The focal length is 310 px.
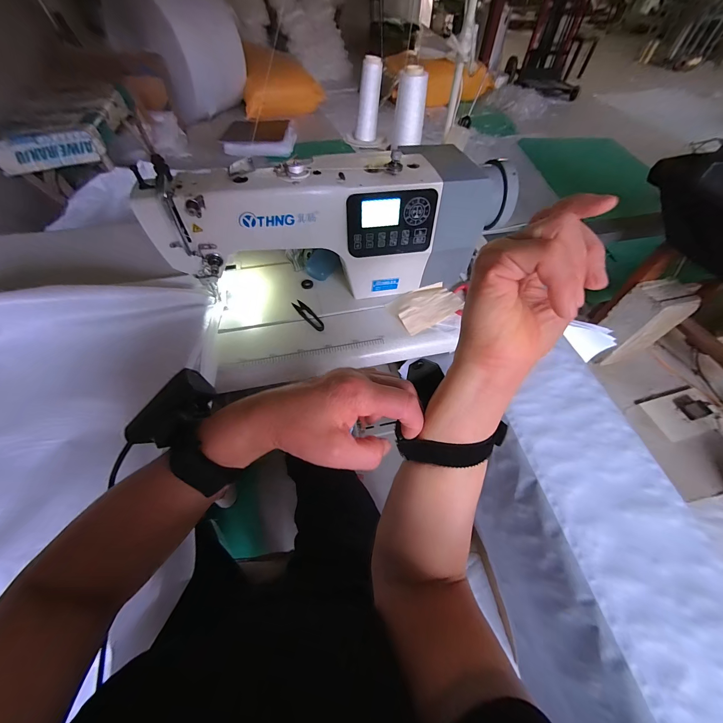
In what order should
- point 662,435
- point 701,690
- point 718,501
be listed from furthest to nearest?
point 662,435
point 718,501
point 701,690

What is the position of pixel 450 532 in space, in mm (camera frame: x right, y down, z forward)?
(74, 143, 256)

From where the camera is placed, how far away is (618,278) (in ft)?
5.882

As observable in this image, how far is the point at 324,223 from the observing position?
489 mm

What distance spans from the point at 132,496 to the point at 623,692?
0.767 m

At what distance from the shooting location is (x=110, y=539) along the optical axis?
23.2cm

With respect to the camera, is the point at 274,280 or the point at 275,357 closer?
the point at 275,357

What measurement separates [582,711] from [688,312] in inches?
56.47

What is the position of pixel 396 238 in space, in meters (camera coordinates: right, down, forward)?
(0.059, -0.209, 0.519)

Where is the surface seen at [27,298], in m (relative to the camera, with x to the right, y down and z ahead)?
(-0.560, -0.105, 0.512)

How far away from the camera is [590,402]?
2.424 ft

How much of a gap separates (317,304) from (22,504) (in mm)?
561

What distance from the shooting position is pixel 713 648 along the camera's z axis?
495mm

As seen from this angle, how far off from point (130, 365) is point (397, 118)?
80.4cm

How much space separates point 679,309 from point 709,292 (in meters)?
0.552

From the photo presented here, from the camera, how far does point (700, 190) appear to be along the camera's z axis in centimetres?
101.1

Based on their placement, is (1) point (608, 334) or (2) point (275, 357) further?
(1) point (608, 334)

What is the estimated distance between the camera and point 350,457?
0.222 m

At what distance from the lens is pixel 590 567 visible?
55.8 cm

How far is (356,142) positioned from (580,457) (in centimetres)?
96.0

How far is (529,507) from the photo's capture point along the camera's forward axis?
660mm

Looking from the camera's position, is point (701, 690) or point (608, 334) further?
point (608, 334)

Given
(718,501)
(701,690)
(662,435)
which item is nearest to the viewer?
(701,690)
